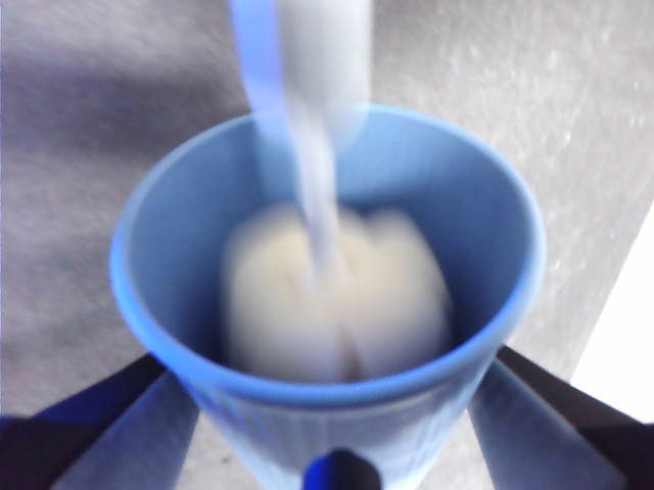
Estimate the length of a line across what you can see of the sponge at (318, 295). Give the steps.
Real size ≈ 5.7 cm
Endpoints: (223, 290), (450, 303)
Size in pixels = √((450 − 223)² + (303 − 290)²) = 227 px
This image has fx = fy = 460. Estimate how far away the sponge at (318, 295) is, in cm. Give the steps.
Distance from the camera = focal length × real size ÷ size in pixels = 460 × 5.7 ÷ 227 = 11.6 cm
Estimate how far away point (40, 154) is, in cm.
12.6
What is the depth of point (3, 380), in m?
0.144
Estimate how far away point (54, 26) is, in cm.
11.6
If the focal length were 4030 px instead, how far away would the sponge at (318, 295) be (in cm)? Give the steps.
Distance from the camera = focal length × real size ÷ size in pixels = 4030 × 5.7 ÷ 227 = 101.2 cm
